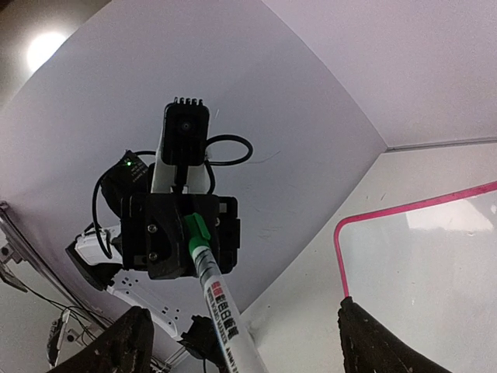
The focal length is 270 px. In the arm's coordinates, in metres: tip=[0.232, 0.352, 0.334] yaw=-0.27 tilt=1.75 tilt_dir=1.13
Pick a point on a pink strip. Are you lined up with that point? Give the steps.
Pink strip: at (390, 210)
Going straight down, the gripper lands at: (248, 320)
Gap right in the image ≈ 0.094 m
Gap up in the image ≈ 0.114 m
Image right, in the arm's axes = (cos(yaw), sin(yaw)) = (cos(-0.27), sin(-0.27)) = (0.964, -0.267)
Image up, in the arm's axes = (-sin(yaw), cos(yaw)) = (0.267, 0.964)
Move = gap right · image right + gap up · image up = 0.094 · (0.964, -0.267) + 0.114 · (0.267, 0.964) = (0.121, 0.085) m
Goal = tip + move = (0.232, 0.352) + (0.121, 0.085) = (0.353, 0.437) m
Distance to move = √(0.121² + 0.085²) = 0.148 m
Lined up (within 0.02 m)? 0.148 ≥ 0.02, so no
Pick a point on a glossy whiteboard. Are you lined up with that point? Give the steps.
Glossy whiteboard: at (418, 262)
Going straight down, the gripper lands at: (248, 320)
Gap right in the image ≈ 0.082 m
Gap up in the image ≈ 0.085 m
Image right, in the arm's axes = (cos(yaw), sin(yaw)) = (cos(-0.27), sin(-0.27)) = (0.964, -0.267)
Image up, in the arm's axes = (-sin(yaw), cos(yaw)) = (0.267, 0.964)
Move = gap right · image right + gap up · image up = 0.082 · (0.964, -0.267) + 0.085 · (0.267, 0.964) = (0.102, 0.060) m
Goal = tip + move = (0.232, 0.352) + (0.102, 0.060) = (0.334, 0.412) m
Distance to move = √(0.102² + 0.060²) = 0.118 m
Lined up (within 0.02 m)? 0.118 ≥ 0.02, so no
